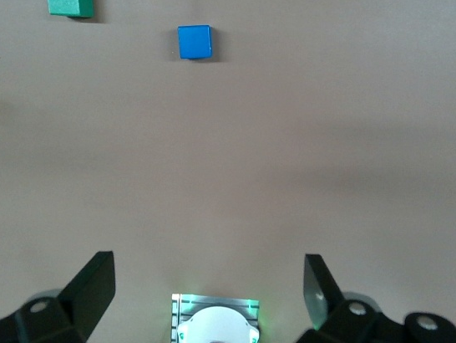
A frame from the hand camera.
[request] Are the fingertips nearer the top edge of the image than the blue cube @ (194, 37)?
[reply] no
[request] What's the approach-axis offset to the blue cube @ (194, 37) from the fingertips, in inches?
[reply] approximately 14.1 in
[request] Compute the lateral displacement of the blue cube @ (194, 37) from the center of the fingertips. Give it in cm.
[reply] left by 4.8 cm
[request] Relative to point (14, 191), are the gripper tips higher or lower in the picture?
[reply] lower
